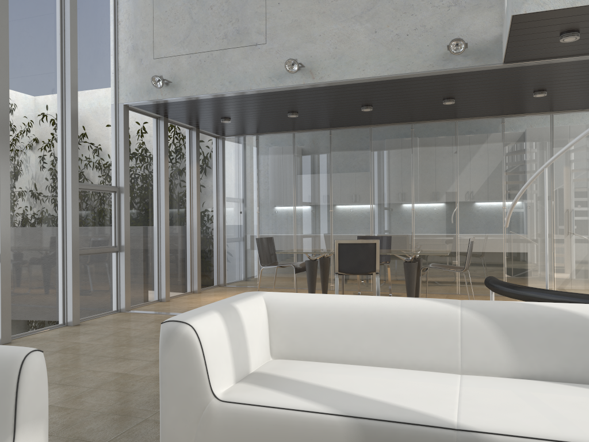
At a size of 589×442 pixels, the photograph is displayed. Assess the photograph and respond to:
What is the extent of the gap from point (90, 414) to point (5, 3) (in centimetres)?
408

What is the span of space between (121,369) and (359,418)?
258cm

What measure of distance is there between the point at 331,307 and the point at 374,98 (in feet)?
14.0

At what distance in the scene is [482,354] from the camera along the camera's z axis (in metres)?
2.50

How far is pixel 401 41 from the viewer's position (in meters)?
5.41

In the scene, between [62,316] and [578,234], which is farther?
[578,234]

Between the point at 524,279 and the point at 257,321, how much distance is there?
19.6ft

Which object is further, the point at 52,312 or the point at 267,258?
the point at 267,258

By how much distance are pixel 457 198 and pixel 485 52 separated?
3116 mm

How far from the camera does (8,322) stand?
492 cm

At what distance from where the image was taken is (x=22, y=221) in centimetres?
522

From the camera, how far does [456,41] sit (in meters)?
5.02

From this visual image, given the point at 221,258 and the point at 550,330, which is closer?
the point at 550,330

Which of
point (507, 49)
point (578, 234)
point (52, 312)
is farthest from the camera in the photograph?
point (578, 234)

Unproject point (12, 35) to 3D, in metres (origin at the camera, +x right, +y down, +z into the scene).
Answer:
(-2.84, -1.87, 5.15)

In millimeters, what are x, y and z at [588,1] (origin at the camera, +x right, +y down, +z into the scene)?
(2146, -1603, 3727)

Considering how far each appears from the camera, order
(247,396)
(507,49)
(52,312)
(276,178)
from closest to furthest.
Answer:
(247,396) → (507,49) → (52,312) → (276,178)

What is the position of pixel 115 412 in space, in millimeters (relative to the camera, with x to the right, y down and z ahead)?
(-1080, 1153, 3075)

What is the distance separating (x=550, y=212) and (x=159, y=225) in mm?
5715

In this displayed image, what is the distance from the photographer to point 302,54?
5.78 metres

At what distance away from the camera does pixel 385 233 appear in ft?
27.0

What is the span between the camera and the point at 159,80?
6.18 meters

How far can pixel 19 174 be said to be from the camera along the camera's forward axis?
17.1 feet
